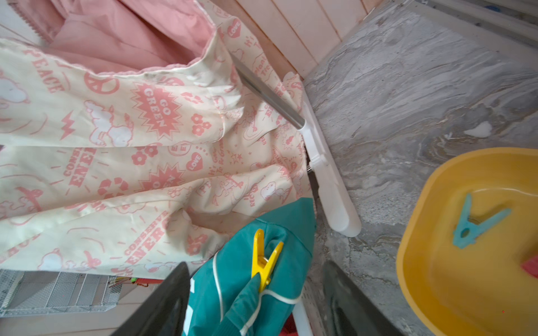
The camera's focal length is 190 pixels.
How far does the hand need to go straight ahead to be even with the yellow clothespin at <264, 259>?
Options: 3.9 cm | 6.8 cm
6.8 cm
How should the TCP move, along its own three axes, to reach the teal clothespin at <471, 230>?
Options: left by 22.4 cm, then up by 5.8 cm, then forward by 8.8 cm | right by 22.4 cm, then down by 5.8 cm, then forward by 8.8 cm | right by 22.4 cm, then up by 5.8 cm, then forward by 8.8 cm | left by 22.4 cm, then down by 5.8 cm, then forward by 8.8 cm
right by 22.4 cm, then down by 5.8 cm, then forward by 8.8 cm
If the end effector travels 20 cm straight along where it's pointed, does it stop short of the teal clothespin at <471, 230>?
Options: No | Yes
No
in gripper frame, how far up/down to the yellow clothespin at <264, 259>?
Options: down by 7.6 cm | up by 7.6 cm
down by 7.6 cm
